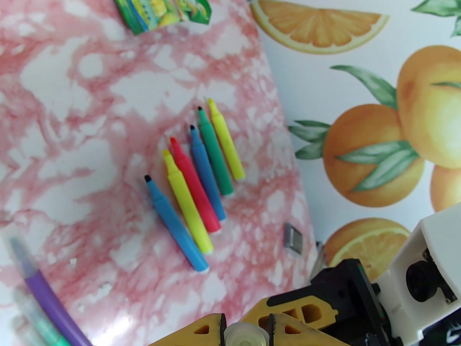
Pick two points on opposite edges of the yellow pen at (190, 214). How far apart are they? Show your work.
Real size: about 11.9 cm
Opposite edges: (164, 150), (207, 253)
Size in the image = sqrt((207 - 164)^2 + (253 - 150)^2) = 112 px
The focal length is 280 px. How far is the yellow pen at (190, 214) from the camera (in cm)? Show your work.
Depth = focal length * real size / size in the image = 280 * 11.9 / 112 = 29.8 cm
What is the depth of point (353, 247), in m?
0.739
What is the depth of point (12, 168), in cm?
13.6
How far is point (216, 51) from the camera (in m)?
0.400
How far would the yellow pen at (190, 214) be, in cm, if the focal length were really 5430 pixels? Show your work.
Depth = focal length * real size / size in the image = 5430 * 11.9 / 112 = 576.9 cm
